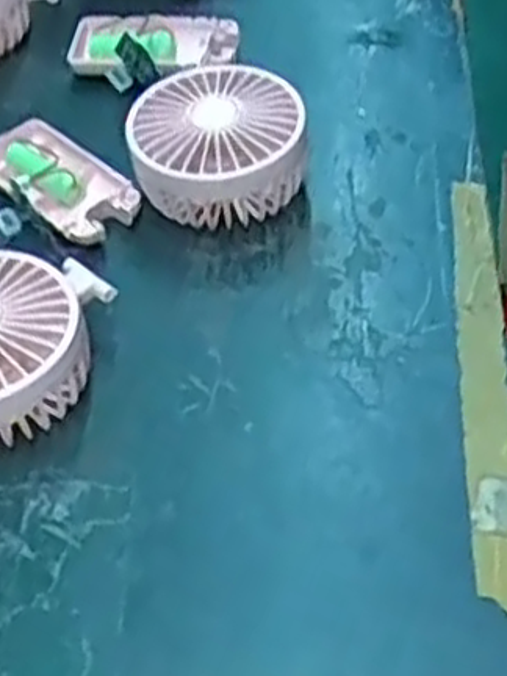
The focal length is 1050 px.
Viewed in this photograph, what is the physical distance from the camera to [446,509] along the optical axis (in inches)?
16.40

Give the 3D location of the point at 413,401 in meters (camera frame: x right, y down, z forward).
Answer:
(0.070, 0.028, 0.455)

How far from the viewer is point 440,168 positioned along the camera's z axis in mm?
551

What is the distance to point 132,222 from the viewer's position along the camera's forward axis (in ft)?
1.806

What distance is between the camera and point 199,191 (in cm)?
51.8

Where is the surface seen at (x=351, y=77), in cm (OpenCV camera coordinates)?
(5.7, -14.9, 61.9)

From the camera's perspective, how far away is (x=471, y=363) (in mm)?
466

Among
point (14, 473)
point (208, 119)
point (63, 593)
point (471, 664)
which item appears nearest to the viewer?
point (471, 664)

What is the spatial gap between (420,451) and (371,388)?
1.63 inches

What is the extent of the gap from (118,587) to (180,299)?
0.159m

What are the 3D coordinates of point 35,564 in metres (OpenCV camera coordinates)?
(-0.087, 0.090, 0.422)

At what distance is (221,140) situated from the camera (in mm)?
529

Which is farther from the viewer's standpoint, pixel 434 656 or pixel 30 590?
pixel 30 590

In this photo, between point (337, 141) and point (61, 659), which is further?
point (337, 141)

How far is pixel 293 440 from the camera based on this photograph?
1.475ft

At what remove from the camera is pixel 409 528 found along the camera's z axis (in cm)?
41.5

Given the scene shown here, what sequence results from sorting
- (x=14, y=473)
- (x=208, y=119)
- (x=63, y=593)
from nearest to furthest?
(x=63, y=593)
(x=14, y=473)
(x=208, y=119)

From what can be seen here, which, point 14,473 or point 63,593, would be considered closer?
point 63,593

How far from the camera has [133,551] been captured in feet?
1.376

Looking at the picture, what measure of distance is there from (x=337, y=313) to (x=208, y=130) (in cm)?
11.3

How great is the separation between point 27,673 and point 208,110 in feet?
0.932

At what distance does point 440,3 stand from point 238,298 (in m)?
0.269

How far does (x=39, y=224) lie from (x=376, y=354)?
17.7 centimetres
